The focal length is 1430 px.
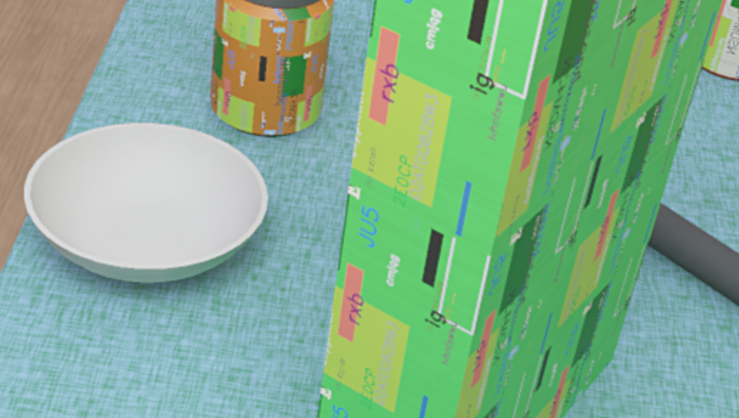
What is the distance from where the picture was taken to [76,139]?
796 millimetres

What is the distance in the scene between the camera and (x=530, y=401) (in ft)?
2.117

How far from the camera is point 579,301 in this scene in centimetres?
64.0

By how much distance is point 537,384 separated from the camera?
0.643m

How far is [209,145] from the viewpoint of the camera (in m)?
0.811

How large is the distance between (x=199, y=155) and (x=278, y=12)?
0.307 feet

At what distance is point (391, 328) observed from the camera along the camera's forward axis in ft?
1.818

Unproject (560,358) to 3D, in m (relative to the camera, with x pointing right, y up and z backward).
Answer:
(0.088, -0.069, -0.657)

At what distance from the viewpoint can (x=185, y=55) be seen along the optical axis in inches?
37.01

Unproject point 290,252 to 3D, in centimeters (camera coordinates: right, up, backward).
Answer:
(-4.4, -2.4, -79.2)

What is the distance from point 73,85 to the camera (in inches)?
92.88

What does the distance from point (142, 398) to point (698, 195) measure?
381 millimetres

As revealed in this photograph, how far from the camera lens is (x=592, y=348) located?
70.2cm

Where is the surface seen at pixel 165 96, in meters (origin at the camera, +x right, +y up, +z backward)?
(-0.128, 0.070, -0.899)
